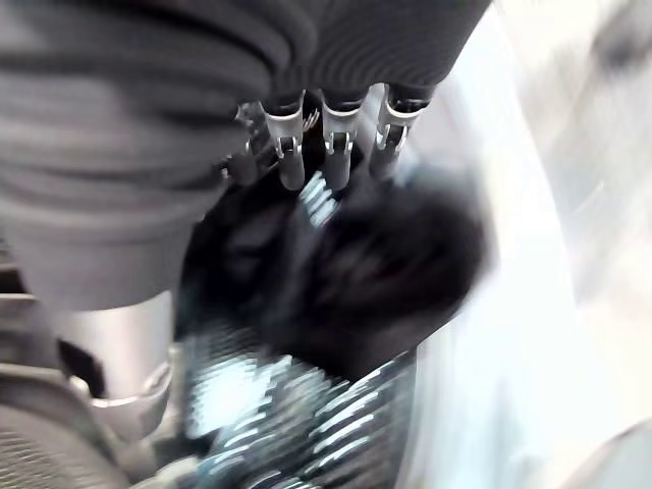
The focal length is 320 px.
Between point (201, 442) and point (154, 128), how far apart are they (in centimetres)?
14.0

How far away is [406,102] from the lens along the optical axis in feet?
0.366

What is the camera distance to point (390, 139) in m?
0.133

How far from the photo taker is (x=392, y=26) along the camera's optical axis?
0.063 m

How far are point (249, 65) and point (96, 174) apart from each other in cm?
2.9

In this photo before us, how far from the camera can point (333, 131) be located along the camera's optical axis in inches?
5.18

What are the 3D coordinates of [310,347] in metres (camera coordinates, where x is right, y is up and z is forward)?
(0.000, -0.033, 0.121)

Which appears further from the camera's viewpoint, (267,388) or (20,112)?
(267,388)

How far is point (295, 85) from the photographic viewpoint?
6.8 cm

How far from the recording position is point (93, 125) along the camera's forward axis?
3.7 centimetres

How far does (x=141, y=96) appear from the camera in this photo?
4.1cm

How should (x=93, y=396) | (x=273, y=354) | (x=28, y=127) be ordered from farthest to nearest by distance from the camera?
1. (x=273, y=354)
2. (x=93, y=396)
3. (x=28, y=127)

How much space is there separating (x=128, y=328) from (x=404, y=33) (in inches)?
3.03

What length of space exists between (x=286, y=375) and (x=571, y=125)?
43.9 cm

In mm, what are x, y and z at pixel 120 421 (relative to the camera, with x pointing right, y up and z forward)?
(-38, -32, 65)

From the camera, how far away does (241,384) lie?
13.3cm

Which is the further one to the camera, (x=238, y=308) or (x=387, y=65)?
(x=238, y=308)
